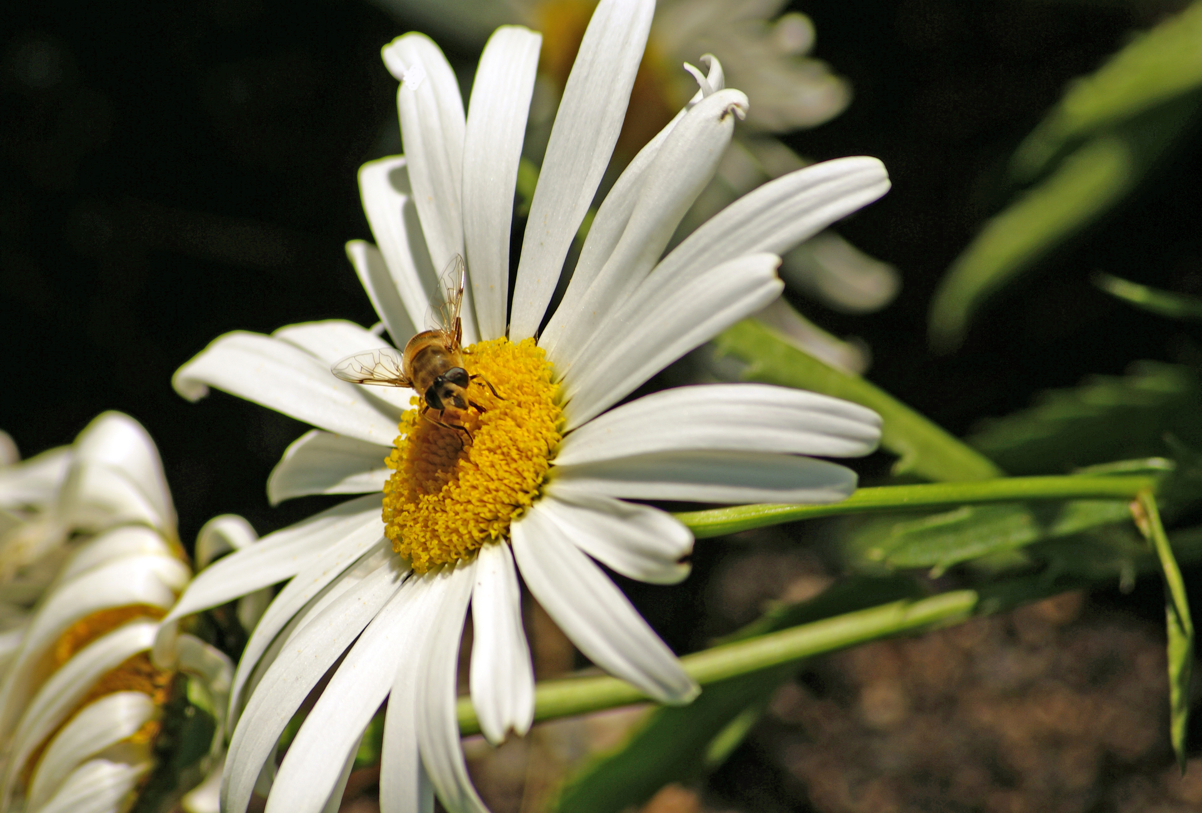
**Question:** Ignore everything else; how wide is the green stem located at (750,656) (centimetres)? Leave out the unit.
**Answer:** 0.4

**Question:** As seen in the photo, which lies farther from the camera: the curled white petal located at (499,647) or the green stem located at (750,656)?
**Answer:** green stem

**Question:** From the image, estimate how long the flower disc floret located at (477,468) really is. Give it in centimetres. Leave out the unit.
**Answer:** 2.8

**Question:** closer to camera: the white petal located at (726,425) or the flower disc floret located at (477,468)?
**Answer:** white petal

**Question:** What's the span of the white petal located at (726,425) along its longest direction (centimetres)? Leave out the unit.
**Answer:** 3.0

